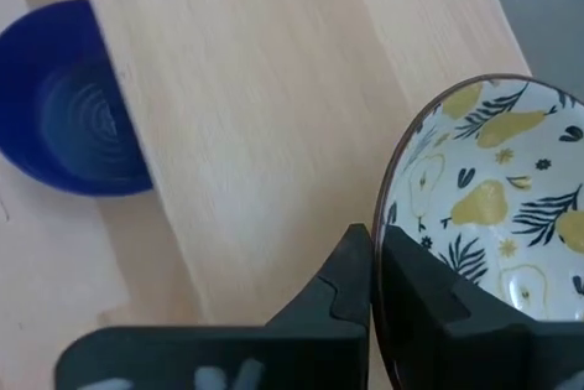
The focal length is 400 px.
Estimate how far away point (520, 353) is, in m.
0.039
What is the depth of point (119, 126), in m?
0.256
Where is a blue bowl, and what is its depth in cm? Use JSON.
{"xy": [50, 99], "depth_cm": 23.8}
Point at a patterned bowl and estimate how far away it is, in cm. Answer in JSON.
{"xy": [520, 193], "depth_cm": 14.9}
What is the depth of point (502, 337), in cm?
4.2
